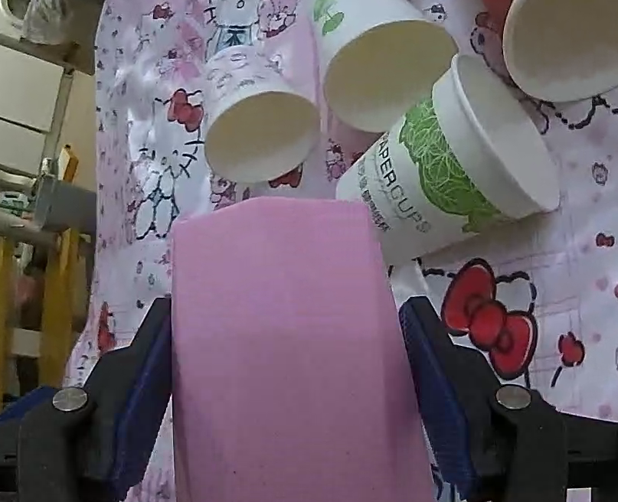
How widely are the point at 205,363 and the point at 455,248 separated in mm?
159

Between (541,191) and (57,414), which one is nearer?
(57,414)

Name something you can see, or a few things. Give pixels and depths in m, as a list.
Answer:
- green-spotted cup [372, 47]: 0.201 m
- pink cup [295, 414]: 0.088 m
- plain patterned white cup [257, 115]: 0.257 m
- green-banded white cup [452, 169]: 0.162 m

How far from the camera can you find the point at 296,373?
8.9 centimetres

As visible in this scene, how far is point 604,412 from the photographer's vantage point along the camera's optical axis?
151mm

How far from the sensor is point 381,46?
20.1cm

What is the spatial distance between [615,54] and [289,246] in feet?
0.572

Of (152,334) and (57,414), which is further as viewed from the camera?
(152,334)

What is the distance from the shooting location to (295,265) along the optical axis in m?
0.094

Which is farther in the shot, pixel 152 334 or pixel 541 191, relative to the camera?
pixel 541 191

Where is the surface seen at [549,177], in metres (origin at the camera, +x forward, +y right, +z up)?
(0.180, 0.102, 0.028)

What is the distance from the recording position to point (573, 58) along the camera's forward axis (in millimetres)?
165

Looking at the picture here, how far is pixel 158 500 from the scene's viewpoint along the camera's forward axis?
11.14 inches

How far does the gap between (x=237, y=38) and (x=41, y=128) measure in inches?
96.33

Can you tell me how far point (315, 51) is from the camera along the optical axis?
0.306 m

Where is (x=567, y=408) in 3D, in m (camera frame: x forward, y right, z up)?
(0.162, 0.103, -0.066)

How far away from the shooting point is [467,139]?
0.504ft

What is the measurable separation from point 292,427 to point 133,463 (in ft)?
0.101
